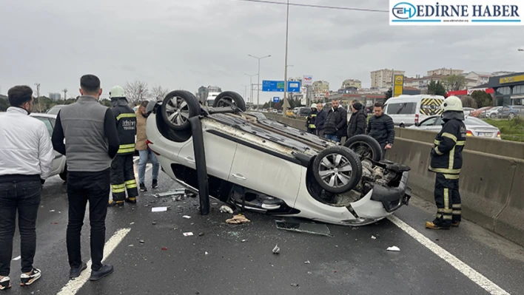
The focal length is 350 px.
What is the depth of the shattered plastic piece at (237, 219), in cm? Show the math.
Endpoints: (225, 222), (250, 220)
Physical span ~ 33.6 cm
Span in pixels = sqrt((250 - 225)**2 + (222 - 220)**2) = 25 px
Depth = focal length * physical span / span in pixels = 350 * 33.6 / 25 = 470.4 cm
